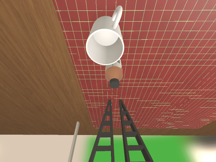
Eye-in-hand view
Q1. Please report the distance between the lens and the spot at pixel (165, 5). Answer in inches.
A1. 9.7 inches or so.

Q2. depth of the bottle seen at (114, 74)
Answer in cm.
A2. Depth: 27.7 centimetres.

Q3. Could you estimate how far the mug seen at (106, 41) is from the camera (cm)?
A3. Roughly 30.9 centimetres.

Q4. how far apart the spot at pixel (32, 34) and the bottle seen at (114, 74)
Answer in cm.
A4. Around 132.4 centimetres, point to point.

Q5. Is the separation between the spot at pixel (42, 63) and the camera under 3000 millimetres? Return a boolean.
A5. true

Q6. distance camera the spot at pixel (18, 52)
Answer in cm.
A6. 126.3 centimetres.

